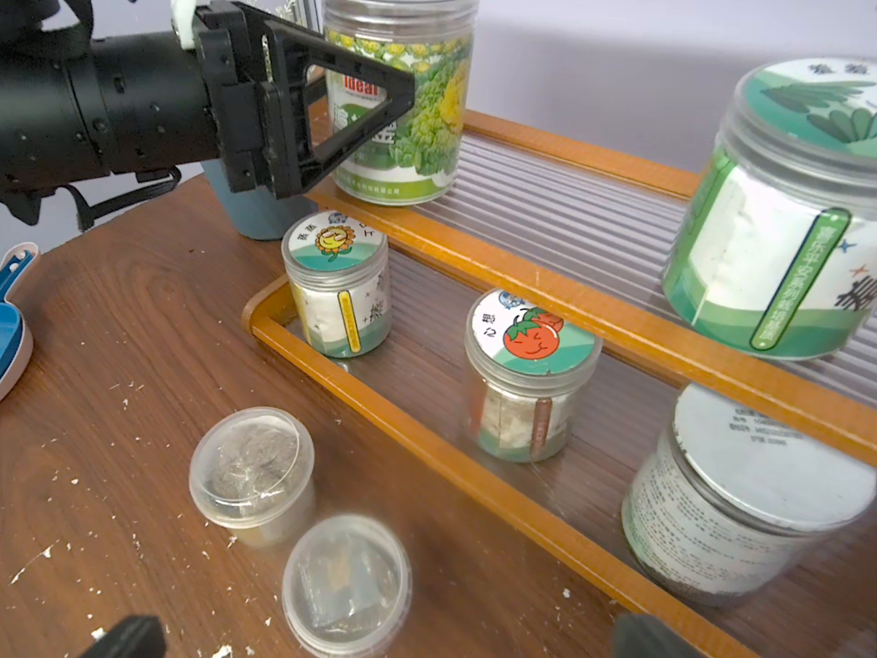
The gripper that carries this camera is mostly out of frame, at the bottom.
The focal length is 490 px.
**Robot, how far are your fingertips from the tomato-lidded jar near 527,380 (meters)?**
around 0.230 m

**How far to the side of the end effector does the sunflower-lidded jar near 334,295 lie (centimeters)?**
left: 2.8 cm

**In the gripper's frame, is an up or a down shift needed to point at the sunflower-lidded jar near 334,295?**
down

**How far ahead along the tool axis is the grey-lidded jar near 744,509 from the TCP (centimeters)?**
around 10.8 cm

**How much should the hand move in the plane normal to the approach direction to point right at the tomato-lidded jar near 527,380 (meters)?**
right: 0.096 m / down: 0.054 m

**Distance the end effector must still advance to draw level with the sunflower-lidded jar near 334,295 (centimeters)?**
around 30.8 cm

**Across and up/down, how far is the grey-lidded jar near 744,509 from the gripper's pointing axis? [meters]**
right: 0.167 m / down: 0.064 m

